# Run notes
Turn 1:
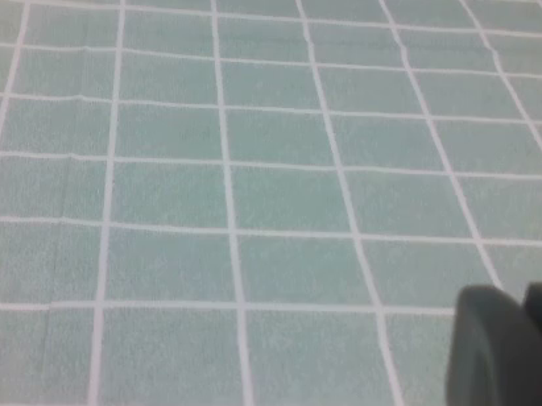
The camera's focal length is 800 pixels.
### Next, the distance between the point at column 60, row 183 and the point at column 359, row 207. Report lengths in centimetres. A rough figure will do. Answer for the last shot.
12

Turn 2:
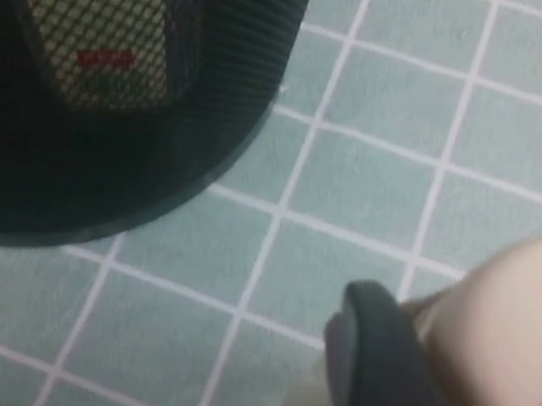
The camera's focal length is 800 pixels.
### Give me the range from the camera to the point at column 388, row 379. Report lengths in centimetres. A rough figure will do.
9

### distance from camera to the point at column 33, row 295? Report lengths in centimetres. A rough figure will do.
28

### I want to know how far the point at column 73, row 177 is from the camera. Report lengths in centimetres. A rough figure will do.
27

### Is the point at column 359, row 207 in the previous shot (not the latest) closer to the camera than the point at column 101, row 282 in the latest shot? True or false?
False.

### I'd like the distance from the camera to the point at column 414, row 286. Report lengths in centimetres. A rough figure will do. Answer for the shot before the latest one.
31

